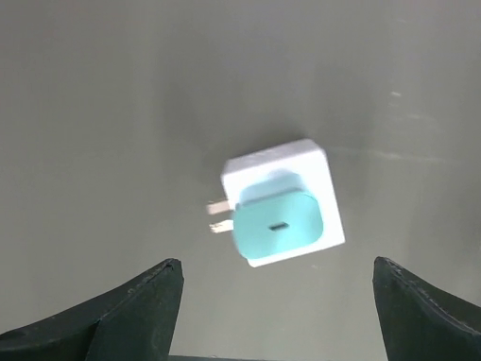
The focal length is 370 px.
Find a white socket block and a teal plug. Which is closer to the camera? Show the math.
White socket block: pixel (301, 158), depth ≈ 20.4 cm
Teal plug: pixel (276, 224), depth ≈ 17.2 cm
Compare the depths: 17.2 < 20.4
Answer: teal plug
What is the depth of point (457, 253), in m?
0.29
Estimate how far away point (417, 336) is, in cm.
10.1
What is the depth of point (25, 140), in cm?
25.1
